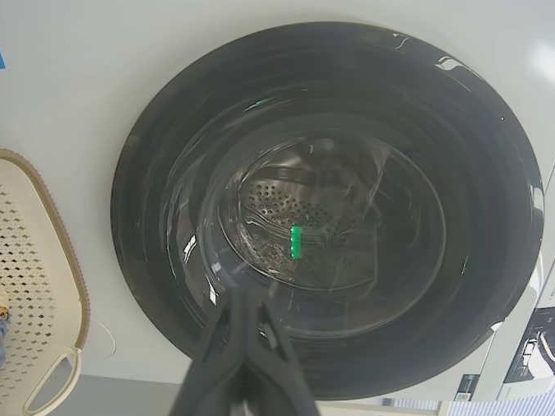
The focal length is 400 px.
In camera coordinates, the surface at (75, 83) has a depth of 416 millimeters.
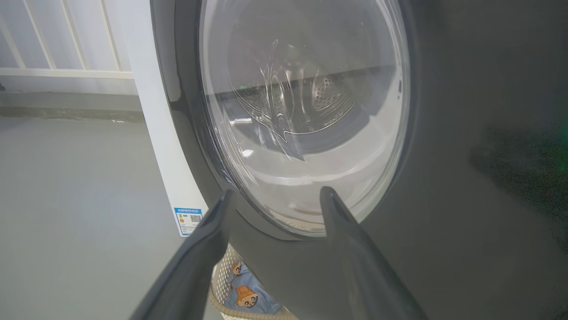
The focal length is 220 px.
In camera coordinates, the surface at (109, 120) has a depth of 1138 millimeters.
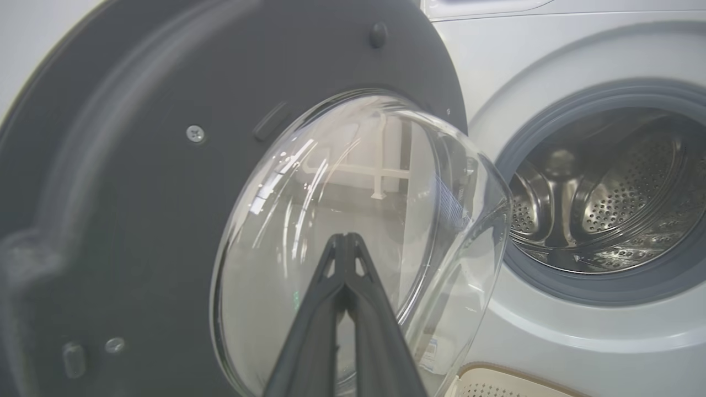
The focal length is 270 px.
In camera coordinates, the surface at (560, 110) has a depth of 353 millimeters.
